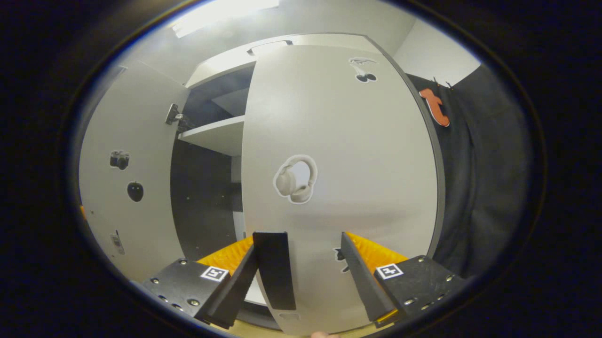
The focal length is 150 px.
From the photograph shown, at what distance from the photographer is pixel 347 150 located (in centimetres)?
15.7

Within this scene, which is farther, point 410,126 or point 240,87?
point 240,87

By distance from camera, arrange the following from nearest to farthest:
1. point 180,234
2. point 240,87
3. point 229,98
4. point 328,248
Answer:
point 328,248 → point 180,234 → point 240,87 → point 229,98

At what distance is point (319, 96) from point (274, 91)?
0.06 meters

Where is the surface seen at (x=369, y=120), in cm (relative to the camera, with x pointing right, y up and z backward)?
(8.3, 7.2, -16.1)

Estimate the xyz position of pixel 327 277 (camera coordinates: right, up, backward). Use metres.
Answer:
(0.031, -0.141, -0.137)

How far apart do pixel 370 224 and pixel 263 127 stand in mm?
175

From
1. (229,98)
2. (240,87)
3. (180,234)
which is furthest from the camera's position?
(229,98)

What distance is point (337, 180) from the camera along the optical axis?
0.15 metres

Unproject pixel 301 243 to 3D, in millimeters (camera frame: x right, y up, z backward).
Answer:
(0, -87, -146)

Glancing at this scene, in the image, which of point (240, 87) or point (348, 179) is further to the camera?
point (240, 87)

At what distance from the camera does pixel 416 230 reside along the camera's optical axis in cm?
13.6

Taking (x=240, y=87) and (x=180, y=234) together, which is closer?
(x=180, y=234)

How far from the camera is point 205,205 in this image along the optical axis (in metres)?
0.35

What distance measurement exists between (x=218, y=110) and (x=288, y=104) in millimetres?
382

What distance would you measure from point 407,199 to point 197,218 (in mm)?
440

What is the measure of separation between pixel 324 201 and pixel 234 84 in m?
0.38

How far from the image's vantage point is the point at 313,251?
0.14m

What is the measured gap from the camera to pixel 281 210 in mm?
153

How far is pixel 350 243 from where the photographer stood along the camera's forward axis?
0.379 feet

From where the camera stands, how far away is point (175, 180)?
25.2 cm

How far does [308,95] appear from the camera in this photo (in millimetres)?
170

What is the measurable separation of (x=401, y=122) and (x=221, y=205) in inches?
20.30
